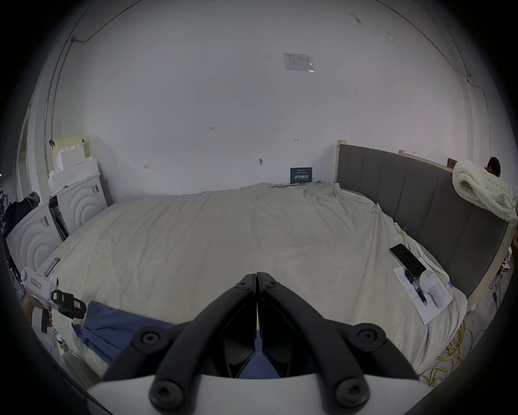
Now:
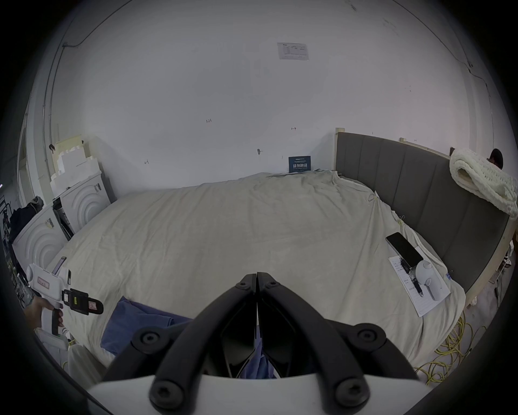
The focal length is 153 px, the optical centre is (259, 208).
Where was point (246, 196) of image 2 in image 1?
[248, 206]
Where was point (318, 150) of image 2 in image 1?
[320, 162]
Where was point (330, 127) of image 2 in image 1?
[332, 139]
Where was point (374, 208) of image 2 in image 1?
[377, 220]
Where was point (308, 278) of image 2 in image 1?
[316, 290]
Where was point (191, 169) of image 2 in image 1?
[192, 177]
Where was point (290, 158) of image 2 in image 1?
[291, 169]
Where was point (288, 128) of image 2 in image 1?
[290, 139]
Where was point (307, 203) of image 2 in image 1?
[311, 214]
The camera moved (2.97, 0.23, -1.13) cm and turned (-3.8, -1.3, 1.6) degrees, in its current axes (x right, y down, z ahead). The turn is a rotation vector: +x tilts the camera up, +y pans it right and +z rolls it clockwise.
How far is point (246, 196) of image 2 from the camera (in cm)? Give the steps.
Same point in image 1: (248, 206)
Lens distortion: small
Corrected for the turn = (248, 206) rotated by (3.8, 1.3, -1.6) degrees = (251, 196)
Disparity in x = 251 − 246 = 5 px, too small to triangulate
Estimated depth ≈ 79.7 cm
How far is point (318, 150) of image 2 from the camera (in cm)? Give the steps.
Same point in image 1: (320, 162)
Lens distortion: too large to triangulate
Estimated depth ≈ 109.1 cm
